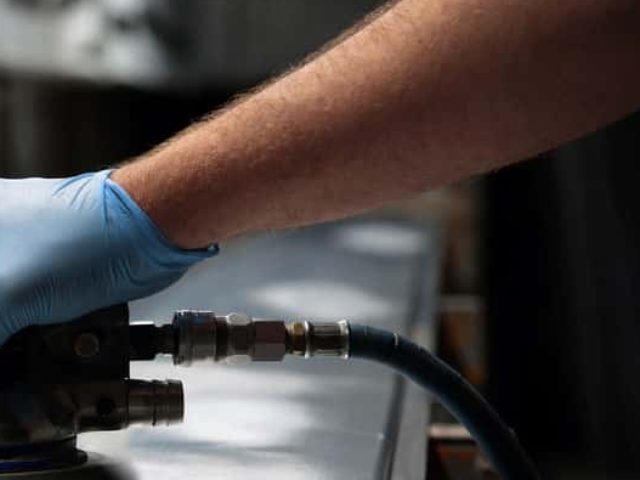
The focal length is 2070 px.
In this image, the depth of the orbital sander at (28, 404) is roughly 92.4 cm.
